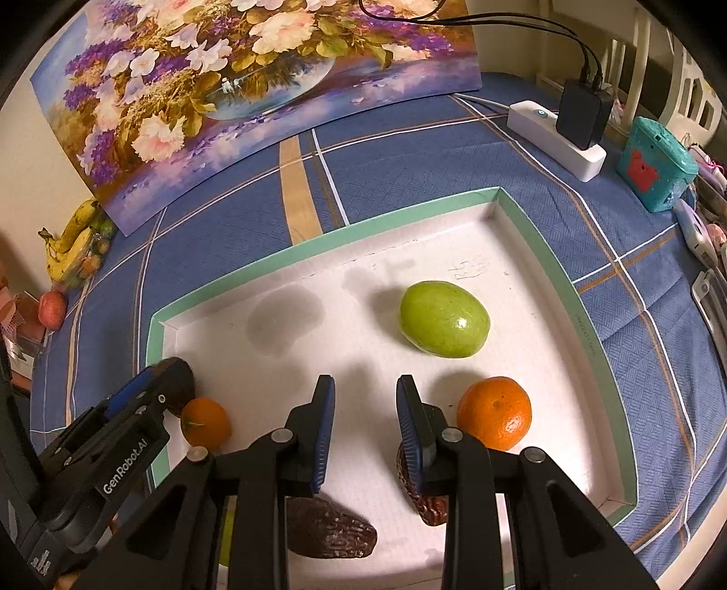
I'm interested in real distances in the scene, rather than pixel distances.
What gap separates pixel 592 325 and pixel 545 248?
0.06m

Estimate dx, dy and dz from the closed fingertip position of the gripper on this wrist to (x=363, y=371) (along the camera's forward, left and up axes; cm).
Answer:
(3.4, 0.0, 0.1)

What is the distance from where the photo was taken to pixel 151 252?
266 mm

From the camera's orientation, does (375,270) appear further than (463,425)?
Yes

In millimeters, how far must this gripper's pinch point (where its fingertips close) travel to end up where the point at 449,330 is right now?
49

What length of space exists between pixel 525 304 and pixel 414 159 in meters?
0.16

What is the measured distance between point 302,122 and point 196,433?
34.4 centimetres

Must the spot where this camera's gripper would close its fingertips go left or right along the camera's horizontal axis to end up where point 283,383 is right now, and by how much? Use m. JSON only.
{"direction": "left", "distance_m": 0.052}

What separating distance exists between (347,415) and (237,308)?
0.12 m

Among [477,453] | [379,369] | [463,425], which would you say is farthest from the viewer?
[379,369]

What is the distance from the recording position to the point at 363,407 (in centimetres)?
15.4

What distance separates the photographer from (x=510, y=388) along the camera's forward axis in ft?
0.38

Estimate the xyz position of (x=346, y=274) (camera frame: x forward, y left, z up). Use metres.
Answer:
(0.192, 0.011, 0.026)

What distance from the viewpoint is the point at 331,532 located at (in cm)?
10.6

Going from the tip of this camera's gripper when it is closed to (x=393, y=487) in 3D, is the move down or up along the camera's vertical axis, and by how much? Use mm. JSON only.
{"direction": "down", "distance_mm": 61}

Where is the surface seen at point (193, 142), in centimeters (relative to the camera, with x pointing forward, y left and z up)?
(25.9, 21.5, 21.7)

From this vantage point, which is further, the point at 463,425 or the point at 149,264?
the point at 149,264

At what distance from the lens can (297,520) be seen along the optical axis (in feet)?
0.36

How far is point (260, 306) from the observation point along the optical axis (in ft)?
0.65

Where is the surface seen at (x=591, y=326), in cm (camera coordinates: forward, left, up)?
(11.6, -12.7, -0.8)

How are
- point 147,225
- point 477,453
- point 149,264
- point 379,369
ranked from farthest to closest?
point 147,225 > point 149,264 > point 379,369 > point 477,453

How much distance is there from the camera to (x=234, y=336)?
191mm

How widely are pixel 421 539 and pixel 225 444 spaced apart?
0.14 metres

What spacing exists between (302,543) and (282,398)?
0.09 metres

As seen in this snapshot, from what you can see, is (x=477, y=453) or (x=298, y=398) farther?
(x=298, y=398)

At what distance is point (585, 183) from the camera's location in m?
0.19

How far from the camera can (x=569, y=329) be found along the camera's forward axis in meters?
0.14
